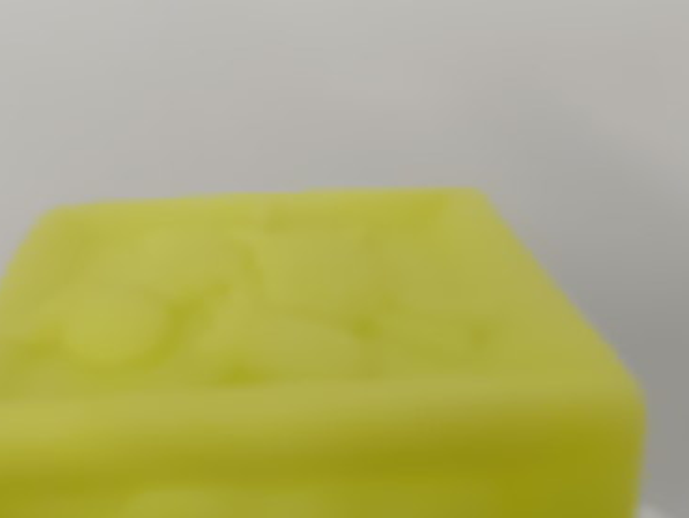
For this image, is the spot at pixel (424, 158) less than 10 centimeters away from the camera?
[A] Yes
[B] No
B
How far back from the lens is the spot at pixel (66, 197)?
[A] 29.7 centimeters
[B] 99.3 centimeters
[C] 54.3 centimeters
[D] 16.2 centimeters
A
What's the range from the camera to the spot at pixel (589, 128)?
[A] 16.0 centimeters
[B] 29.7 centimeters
B
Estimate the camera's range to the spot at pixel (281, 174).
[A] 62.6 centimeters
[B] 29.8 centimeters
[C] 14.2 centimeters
B
